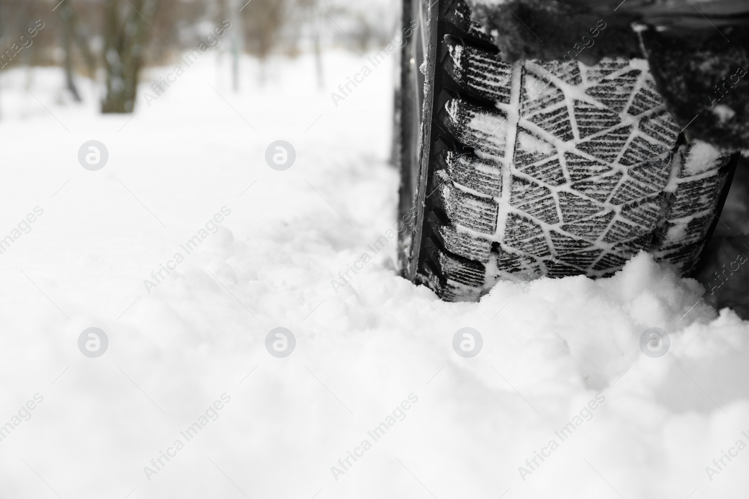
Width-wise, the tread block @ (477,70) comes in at 3 cm.
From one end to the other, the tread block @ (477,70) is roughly 5 cm.
